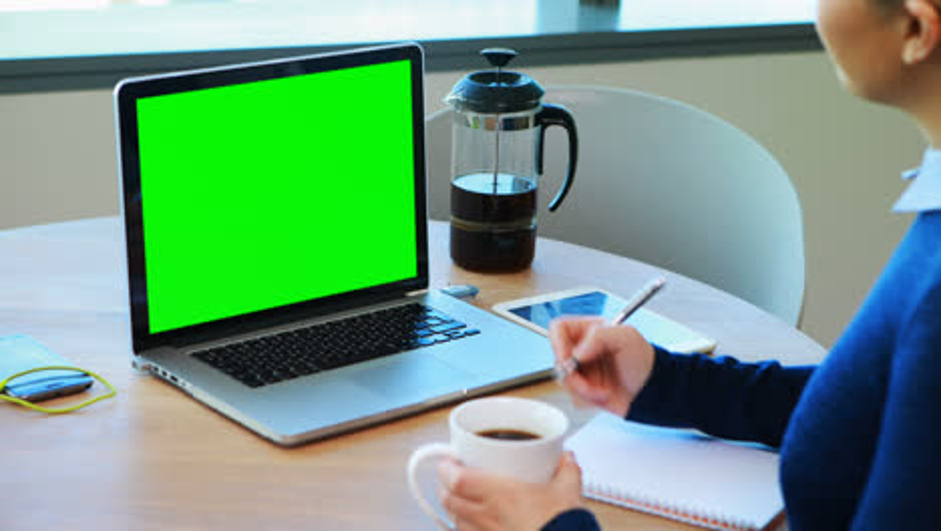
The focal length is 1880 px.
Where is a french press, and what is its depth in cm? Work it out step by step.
Position in the image: (499, 165)
Opposite edges: (491, 270), (509, 51)
Size in the image = √((509 − 491)² + (270 − 51)²) = 220 px
Physical size ≈ 21.9 cm
Depth = focal length × physical size ÷ size in the image = 1880 × 21.9 ÷ 220 = 187.1 cm
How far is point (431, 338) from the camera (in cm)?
168.1
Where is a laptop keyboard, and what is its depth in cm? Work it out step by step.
Position in the image: (334, 344)
Opposite edges: (198, 359), (479, 330)
Size in the image = √((479 − 198)² + (359 − 330)²) = 282 px
Physical size ≈ 24.8 cm
Depth = focal length × physical size ÷ size in the image = 1880 × 24.8 ÷ 282 = 165.3 cm
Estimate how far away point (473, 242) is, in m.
1.871
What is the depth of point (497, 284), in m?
1.852
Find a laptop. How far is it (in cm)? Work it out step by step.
Position in the image: (296, 246)
Opposite edges: (167, 77), (417, 411)
Size in the image = √((417 − 167)² + (411 − 77)²) = 417 px
Physical size ≈ 36.7 cm
Depth = focal length × physical size ÷ size in the image = 1880 × 36.7 ÷ 417 = 165.5 cm
